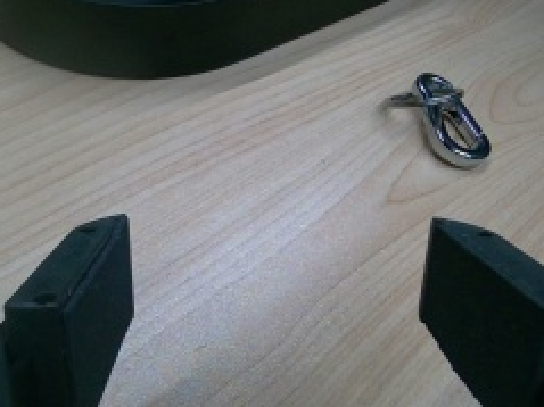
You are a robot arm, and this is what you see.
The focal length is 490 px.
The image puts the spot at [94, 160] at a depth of 164 millimeters.
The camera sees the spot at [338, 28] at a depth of 249 millimeters.
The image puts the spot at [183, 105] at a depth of 190 millimeters.
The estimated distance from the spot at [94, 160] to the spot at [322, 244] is 81 millimeters.
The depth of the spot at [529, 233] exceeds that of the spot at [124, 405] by 61 millimeters.
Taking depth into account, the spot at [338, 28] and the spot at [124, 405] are 203 millimeters apart.
